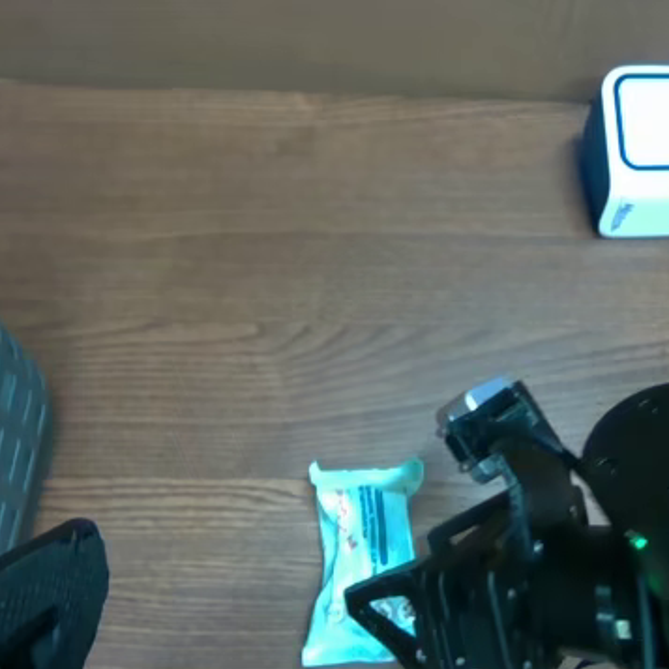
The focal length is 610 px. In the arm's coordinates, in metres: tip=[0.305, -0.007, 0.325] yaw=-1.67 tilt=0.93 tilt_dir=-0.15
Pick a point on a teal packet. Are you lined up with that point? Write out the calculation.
Teal packet: pixel (360, 495)
Where the gripper would land if it went straight down: (375, 617)
Offset right in the image ≈ -0.011 m
Offset up in the image ≈ 0.075 m
Image right, in the arm's axes = (cos(yaw), sin(yaw)) = (cos(-1.67), sin(-1.67)) = (-0.099, -0.995)
Image up, in the arm's axes = (-sin(yaw), cos(yaw)) = (0.995, -0.099)
Move = offset right × image right + offset up × image up = -0.011 × (-0.099, -0.995) + 0.075 × (0.995, -0.099) = (0.076, 0.004) m
New position = tip + move = (0.305, -0.007) + (0.076, 0.004) = (0.381, -0.003) m
Length of the move = √(0.076² + 0.004²) = 0.076 m
Lined up (within 0.02 m)? 0.076 ≥ 0.02, so no
